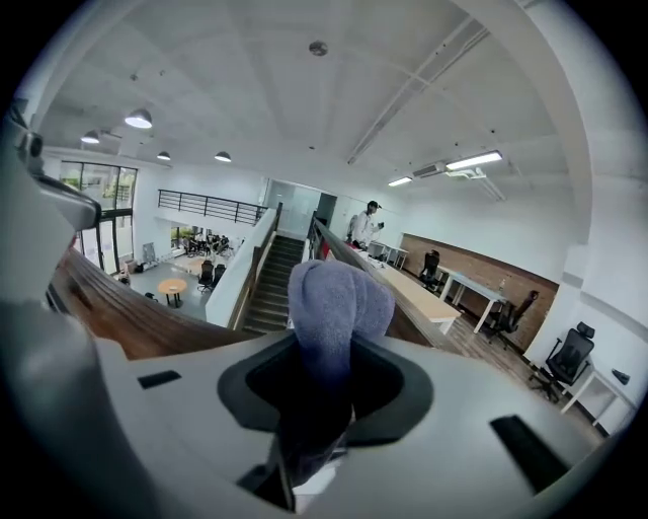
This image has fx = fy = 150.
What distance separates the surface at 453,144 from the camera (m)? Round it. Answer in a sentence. The surface at 453,144 has a depth from the camera of 2.19 meters.
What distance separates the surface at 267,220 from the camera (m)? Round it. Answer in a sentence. The surface at 267,220 has a depth from the camera of 4.71 meters.
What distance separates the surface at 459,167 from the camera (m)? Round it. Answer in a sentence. The surface at 459,167 has a depth from the camera of 2.18 meters.
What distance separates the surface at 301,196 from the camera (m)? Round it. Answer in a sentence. The surface at 301,196 has a depth from the camera of 7.26 meters.
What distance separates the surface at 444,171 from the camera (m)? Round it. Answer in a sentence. The surface at 444,171 has a depth from the camera of 2.52 meters.
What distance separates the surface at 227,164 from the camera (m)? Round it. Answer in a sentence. The surface at 227,164 has a depth from the camera of 4.80 meters.
